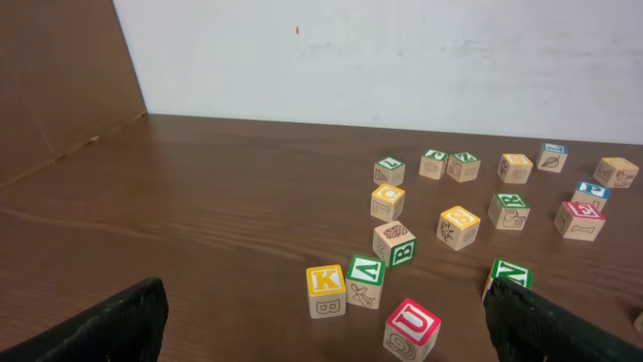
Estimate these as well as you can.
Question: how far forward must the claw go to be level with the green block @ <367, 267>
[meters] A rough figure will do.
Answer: 0.15 m

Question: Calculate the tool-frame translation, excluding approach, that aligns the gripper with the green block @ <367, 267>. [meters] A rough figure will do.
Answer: 0.04 m right and 0.12 m down

